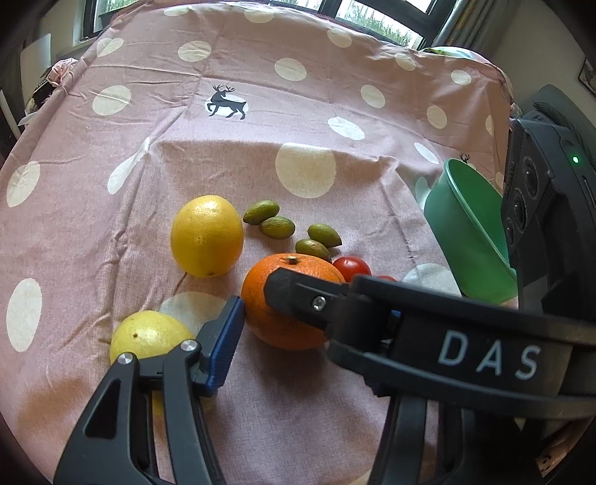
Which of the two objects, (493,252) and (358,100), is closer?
(493,252)

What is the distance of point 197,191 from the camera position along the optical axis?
7.21 inches

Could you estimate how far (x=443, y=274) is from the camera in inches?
7.12

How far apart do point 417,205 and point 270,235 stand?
161 millimetres

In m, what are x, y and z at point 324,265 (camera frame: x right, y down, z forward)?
(0.014, 0.012, 0.127)

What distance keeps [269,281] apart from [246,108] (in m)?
0.299

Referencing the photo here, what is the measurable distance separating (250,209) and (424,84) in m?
0.615

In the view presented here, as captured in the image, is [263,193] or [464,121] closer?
[263,193]

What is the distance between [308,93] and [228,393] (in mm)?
460

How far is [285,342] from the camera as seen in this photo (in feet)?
0.359

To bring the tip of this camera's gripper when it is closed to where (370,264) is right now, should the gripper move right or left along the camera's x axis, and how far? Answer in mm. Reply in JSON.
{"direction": "right", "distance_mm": 65}

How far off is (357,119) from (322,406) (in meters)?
0.445

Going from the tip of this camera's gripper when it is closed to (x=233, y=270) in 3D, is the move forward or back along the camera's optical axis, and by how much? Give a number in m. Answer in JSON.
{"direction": "forward", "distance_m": 0.035}

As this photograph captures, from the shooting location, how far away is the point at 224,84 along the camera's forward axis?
304 mm

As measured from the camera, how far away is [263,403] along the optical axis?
0.374ft

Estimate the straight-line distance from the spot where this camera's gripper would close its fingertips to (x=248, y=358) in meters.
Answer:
0.050

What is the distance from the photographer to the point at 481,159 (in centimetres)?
45.4

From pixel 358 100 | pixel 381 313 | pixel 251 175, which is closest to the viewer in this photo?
pixel 381 313

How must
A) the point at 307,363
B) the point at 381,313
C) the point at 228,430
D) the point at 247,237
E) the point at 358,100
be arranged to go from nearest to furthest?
the point at 381,313 → the point at 228,430 → the point at 307,363 → the point at 247,237 → the point at 358,100

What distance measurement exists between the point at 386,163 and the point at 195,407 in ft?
0.960

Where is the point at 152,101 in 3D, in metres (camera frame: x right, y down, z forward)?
(-0.222, -0.217, 0.244)

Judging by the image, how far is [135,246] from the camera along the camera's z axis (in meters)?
0.133

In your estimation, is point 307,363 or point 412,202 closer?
point 307,363

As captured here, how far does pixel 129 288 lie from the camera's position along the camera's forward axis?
0.386 ft

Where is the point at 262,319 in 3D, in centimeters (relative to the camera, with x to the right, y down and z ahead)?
(-1.8, 3.8, 10.9)

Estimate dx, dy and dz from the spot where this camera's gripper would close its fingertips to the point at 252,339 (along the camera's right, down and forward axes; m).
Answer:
(-0.030, 0.028, 0.009)

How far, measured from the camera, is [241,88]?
0.314m
